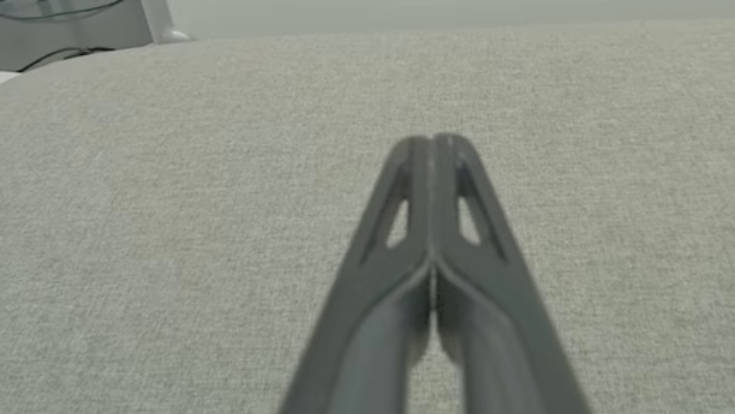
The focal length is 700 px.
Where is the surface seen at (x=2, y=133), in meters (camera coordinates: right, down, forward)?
(-0.225, -0.046, 0.431)

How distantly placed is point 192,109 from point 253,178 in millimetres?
89

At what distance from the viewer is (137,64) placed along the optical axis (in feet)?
1.57

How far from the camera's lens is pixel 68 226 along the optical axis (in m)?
0.34

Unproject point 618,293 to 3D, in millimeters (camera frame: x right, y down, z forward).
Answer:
(97, 33, 267)

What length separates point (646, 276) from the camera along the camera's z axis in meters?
0.27

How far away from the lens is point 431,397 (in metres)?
0.24

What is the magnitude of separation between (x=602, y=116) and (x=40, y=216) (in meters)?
0.29

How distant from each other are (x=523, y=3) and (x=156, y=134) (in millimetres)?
432

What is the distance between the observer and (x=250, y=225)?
322 mm

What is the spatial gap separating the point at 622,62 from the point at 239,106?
0.749 ft

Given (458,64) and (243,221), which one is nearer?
(243,221)

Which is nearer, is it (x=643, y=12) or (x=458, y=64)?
(x=458, y=64)

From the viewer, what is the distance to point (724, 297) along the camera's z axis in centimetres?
25.9

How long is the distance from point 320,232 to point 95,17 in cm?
131.3

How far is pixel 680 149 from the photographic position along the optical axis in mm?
322

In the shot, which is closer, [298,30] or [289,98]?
[289,98]

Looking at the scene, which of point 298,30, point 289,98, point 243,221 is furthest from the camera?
point 298,30

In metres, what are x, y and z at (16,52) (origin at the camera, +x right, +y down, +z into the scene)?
(-0.688, -0.303, 1.347)

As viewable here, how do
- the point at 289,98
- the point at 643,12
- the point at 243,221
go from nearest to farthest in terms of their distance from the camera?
the point at 243,221 → the point at 289,98 → the point at 643,12

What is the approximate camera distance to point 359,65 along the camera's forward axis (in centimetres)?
42.9

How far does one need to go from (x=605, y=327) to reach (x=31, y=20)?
1.52 meters

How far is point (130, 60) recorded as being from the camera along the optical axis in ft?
1.61
